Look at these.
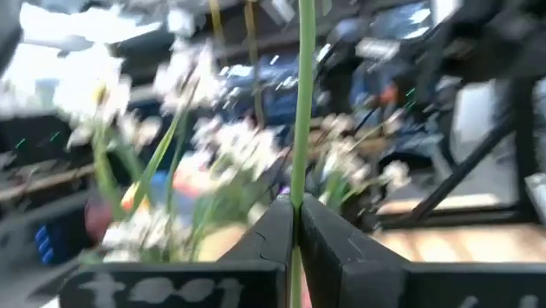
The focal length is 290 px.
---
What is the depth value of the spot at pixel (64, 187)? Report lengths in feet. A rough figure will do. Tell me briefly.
It's 10 feet away.
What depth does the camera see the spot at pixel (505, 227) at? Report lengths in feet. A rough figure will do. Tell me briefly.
Depth: 2 feet.
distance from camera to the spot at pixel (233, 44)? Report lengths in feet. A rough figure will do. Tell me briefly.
Around 15 feet.
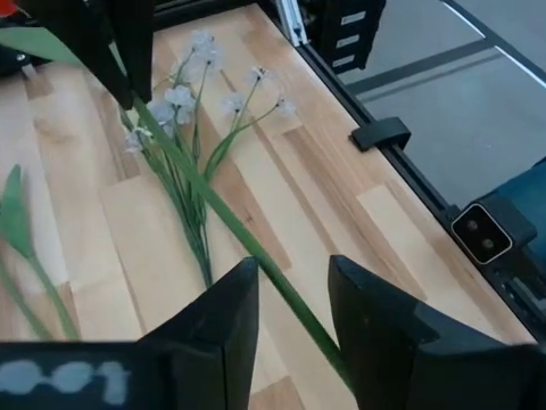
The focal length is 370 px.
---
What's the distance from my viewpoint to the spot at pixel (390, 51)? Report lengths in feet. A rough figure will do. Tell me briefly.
Maybe 6 feet.
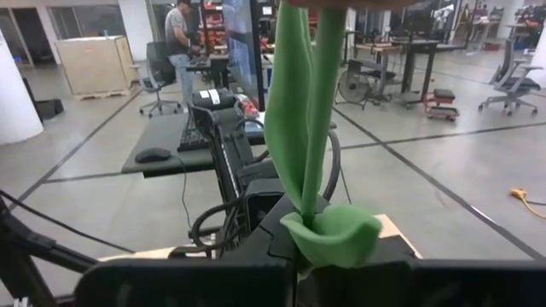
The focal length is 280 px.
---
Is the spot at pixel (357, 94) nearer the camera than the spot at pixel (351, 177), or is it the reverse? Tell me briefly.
Going with the spot at pixel (351, 177).
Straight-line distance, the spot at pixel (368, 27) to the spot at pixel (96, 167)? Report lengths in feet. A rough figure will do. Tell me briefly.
The distance is about 16 feet.
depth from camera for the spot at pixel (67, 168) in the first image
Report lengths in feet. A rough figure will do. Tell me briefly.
The camera is 11 feet from the spot at pixel (67, 168) in the first image.
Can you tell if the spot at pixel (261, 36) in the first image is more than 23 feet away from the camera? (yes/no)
no
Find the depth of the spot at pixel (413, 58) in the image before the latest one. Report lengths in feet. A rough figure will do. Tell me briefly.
Roughly 6 feet from the viewpoint.
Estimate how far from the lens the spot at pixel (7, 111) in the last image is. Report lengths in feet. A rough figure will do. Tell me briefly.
Close to 11 feet.
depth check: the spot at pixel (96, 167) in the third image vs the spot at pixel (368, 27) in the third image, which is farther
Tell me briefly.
It would be the spot at pixel (368, 27) in the third image.
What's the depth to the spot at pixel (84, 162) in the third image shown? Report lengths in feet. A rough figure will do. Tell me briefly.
Roughly 10 feet from the viewpoint.
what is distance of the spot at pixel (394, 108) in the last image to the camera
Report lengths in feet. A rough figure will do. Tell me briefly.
14 feet, roughly.
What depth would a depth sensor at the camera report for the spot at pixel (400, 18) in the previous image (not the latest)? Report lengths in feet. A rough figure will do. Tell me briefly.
The spot at pixel (400, 18) in the previous image (not the latest) sits about 6 feet away.
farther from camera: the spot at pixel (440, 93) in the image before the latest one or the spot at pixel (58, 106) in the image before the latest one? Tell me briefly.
I think the spot at pixel (440, 93) in the image before the latest one.
